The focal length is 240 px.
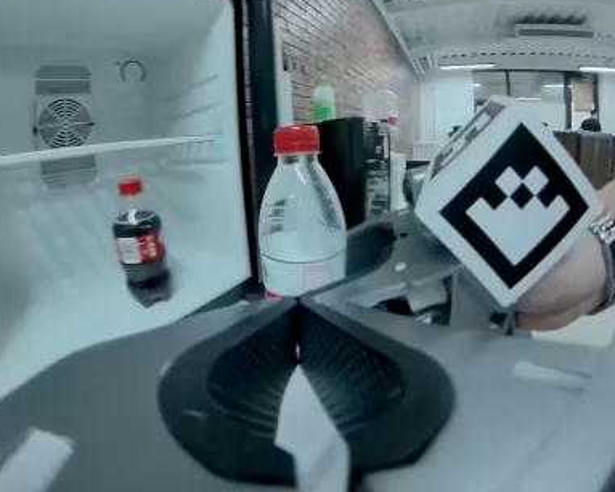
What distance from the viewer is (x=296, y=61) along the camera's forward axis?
0.916 meters

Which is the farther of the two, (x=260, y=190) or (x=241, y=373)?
(x=260, y=190)

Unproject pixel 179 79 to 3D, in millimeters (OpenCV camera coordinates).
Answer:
(-214, -265, 302)

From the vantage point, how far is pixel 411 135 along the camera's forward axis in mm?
3919

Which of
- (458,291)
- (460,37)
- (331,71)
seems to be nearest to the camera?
(458,291)

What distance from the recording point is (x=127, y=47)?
0.831 ft

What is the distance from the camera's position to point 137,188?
23.6 centimetres

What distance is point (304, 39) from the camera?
3.007ft

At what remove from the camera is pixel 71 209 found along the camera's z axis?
28.8 centimetres

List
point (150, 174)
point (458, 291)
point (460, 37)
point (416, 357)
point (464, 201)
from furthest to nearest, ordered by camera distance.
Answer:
point (460, 37)
point (150, 174)
point (458, 291)
point (464, 201)
point (416, 357)

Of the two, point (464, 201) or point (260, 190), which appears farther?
point (260, 190)

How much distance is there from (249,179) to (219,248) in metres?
0.135

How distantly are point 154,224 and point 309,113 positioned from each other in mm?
1082

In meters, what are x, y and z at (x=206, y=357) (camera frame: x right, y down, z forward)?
(-0.029, 0.034, 0.068)

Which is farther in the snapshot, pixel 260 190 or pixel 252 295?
pixel 252 295

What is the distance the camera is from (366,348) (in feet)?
0.254

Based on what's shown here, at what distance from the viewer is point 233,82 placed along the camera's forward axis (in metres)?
0.264

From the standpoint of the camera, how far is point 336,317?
0.096 meters

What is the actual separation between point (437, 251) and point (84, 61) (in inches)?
20.27

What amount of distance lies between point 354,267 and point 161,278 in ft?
0.757

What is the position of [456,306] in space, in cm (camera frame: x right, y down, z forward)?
(7.5, 3.3, 11.7)

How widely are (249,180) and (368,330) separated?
0.932 ft

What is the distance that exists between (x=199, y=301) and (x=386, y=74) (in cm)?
293.6
